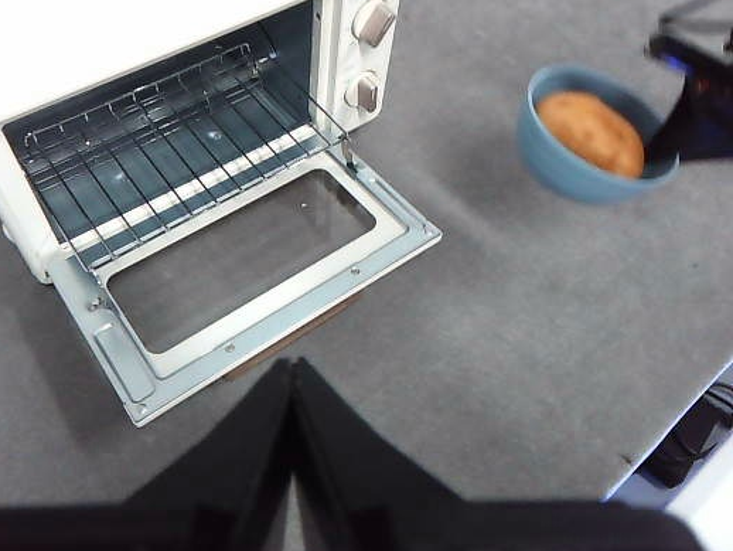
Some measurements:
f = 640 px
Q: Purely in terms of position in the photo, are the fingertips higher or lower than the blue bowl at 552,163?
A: lower
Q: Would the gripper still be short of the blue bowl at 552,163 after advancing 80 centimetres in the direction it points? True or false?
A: false
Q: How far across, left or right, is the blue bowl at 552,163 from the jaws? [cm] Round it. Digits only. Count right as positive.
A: +20
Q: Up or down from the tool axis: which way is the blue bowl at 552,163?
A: down
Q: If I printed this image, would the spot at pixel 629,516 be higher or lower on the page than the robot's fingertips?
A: lower
